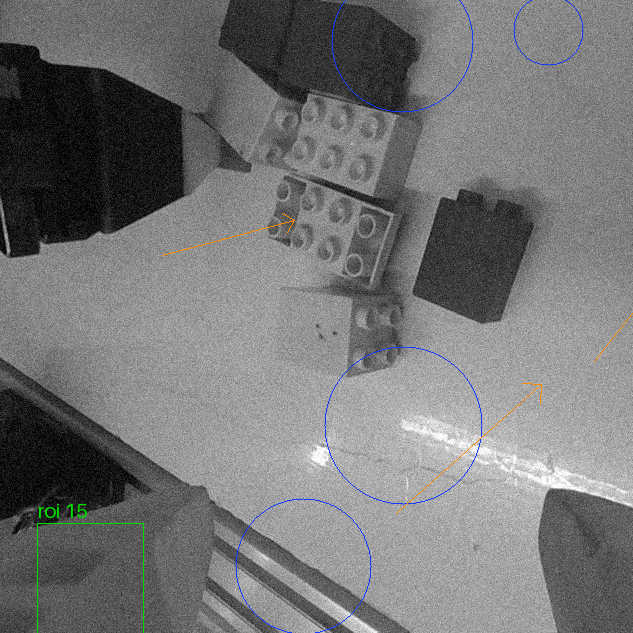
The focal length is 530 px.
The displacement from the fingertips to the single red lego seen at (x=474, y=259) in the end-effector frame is 34 mm to the right, 9 mm up and 110 mm forward.
